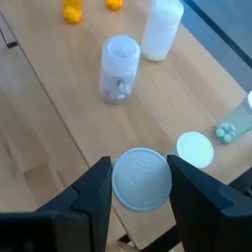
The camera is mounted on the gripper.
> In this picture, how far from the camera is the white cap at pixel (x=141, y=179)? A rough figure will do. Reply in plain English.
In this image, the depth of the white cap at pixel (x=141, y=179) is roughly 10 cm.
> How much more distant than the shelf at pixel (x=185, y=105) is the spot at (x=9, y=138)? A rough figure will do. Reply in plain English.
The spot at (x=9, y=138) sits deeper in the scene than the shelf at pixel (x=185, y=105), by 11 cm.
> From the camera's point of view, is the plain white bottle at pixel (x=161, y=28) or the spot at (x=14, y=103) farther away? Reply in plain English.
When the spot at (x=14, y=103) and the plain white bottle at pixel (x=161, y=28) are compared by camera distance, the farther is the spot at (x=14, y=103).
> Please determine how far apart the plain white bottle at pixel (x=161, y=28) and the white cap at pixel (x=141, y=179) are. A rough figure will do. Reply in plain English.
Between the plain white bottle at pixel (x=161, y=28) and the white cap at pixel (x=141, y=179), the distance is 18 cm.
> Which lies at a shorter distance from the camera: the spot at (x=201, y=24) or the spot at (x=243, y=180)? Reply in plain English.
Out of the spot at (x=201, y=24) and the spot at (x=243, y=180), closest to the camera is the spot at (x=243, y=180).
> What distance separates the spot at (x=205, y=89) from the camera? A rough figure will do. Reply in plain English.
Seen from the camera, the spot at (x=205, y=89) lies at a depth of 26 cm.
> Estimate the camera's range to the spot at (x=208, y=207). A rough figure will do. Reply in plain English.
Relative to the camera, the spot at (x=208, y=207) sits at a depth of 6 cm.
